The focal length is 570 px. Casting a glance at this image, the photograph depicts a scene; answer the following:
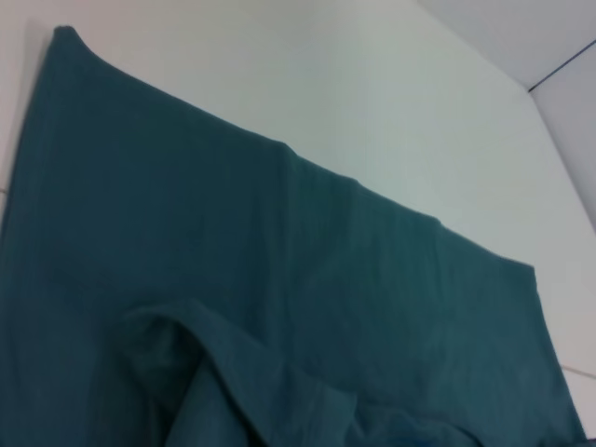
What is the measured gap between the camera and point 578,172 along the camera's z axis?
0.947 metres

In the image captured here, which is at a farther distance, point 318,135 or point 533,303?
point 533,303

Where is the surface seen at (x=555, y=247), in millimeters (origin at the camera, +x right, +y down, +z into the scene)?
(341, 25, 742)

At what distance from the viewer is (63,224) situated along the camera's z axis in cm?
29.4

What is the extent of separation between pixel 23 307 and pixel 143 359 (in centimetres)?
5.8

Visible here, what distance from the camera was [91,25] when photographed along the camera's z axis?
0.388 metres

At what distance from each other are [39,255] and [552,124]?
948 millimetres

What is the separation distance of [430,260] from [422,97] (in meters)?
0.283

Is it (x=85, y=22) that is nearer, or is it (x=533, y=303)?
(x=85, y=22)

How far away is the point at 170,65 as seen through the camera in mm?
421

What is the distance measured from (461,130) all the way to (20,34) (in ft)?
1.791

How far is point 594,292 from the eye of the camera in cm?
74.8

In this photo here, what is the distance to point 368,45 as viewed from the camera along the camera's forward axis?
68.0 cm

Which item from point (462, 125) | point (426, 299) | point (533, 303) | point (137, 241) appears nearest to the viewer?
point (137, 241)

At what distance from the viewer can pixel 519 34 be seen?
3.105ft

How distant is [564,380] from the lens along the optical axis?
1.802 ft

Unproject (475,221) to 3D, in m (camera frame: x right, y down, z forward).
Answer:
(0.201, -0.007, 0.624)

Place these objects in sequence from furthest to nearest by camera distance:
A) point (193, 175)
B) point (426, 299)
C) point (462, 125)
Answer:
point (462, 125) > point (426, 299) > point (193, 175)

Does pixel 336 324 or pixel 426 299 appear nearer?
pixel 336 324

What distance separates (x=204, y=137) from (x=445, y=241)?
0.853 ft

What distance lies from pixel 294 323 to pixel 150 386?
0.393 ft

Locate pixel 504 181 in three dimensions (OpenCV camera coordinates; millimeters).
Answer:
(277, -61, 745)

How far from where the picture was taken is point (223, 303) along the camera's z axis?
33.6 cm
